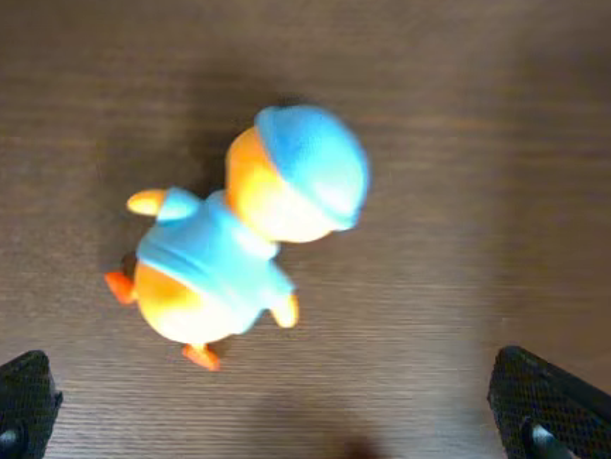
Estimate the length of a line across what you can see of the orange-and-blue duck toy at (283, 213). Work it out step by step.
True span ≈ 9.8 cm
Opposite edges: (140, 308), (366, 159)
Span in pixels = √((366 - 140)² + (308 - 159)²) = 271 px
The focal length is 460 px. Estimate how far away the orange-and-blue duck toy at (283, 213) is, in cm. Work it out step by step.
Depth = focal length · true span / span in pixels = 460 · 9.8 / 271 = 16.6 cm
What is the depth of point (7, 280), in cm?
21.5
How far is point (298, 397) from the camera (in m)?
0.212
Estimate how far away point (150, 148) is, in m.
0.211
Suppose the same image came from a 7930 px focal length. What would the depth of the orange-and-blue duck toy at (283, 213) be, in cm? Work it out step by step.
Depth = focal length · true span / span in pixels = 7930 · 9.8 / 271 = 286.8 cm
